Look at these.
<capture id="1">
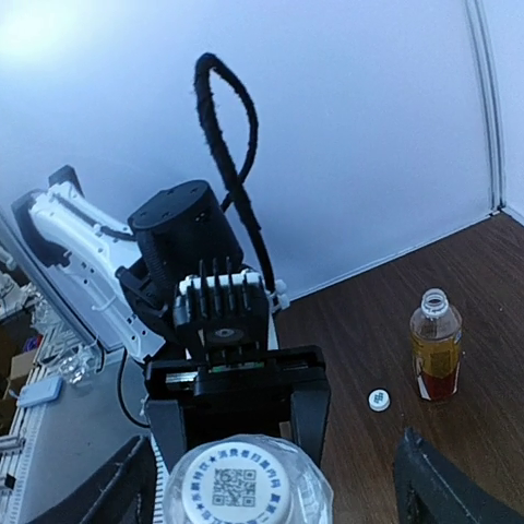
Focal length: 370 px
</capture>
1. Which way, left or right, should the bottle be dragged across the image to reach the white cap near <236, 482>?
left
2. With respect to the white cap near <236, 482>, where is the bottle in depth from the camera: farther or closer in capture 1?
farther
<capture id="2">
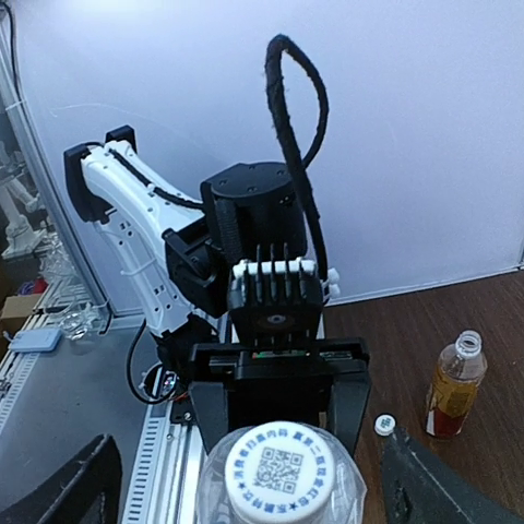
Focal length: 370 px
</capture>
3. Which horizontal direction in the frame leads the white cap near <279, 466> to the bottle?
right
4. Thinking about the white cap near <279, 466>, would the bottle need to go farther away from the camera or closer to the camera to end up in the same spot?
closer
